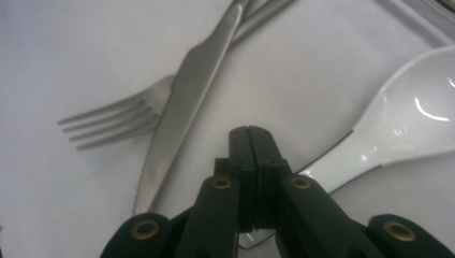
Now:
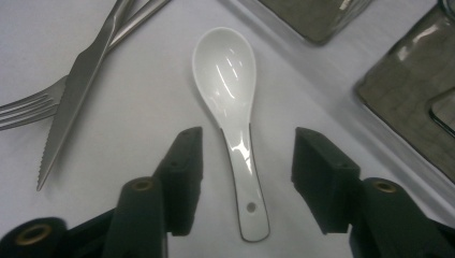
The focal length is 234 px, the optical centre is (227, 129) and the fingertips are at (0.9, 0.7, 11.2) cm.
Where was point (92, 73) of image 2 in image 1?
[210, 77]
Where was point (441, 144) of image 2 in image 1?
out of view
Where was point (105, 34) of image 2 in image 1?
[226, 27]
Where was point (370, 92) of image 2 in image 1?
out of view
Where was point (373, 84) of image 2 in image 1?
out of view
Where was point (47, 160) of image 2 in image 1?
[145, 191]
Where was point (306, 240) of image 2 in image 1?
out of view
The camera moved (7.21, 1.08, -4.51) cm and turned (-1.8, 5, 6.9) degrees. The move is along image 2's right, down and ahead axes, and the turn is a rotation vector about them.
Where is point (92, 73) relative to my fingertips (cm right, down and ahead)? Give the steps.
Same point in image 1: (210, 77)
Lens distortion: small
With the camera's turn undone = (210, 77) rotated by (1.8, -5, -6.9) degrees = (182, 72)
Shift in x = 182 − 92 = 90 px
Pixels from centre = 182 − 227 = -45 px
Depth = (focal length × move right − pixels from centre × move ahead) / shift = (234 × 7.21 − (-45) × (-4.51)) / 90 = (1687.14 − 202.95) / 90 = 1484.19 / 90 = 16.5 cm
Right of the camera = (x − centre x) × depth / focal length = (92 − 227) × 16.5 / 234 = -9.5 cm
Down from the camera = (y − centre y) × depth / focal length = (73 − 129) × 16.5 / 234 = -3.9 cm
From the fingertips = (right, down, depth) − fingertips = (-9.5, -3.9, 16.5) − (0.9, 0.7, 11.2) = (-10.4, -4.6, 5.3) cm
Between the fingers? no
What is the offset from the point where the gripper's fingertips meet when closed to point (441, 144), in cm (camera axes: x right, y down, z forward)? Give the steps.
Same point in image 1: out of view, so can't triangulate
Depth by eye ≈ 13.3 cm
Right of the camera = (x − centre x) × depth / focal length = (441 − 227) × 13.3 / 234 = 12.2 cm
Down from the camera = (y − centre y) × depth / focal length = (144 − 129) × 13.3 / 234 = 0.9 cm
From the fingertips = (right, down, depth) − fingertips = (12.2, 0.9, 13.3) − (0.9, 0.7, 11.2) = (11.3, 0.2, 2.1) cm
Between the fingers? no
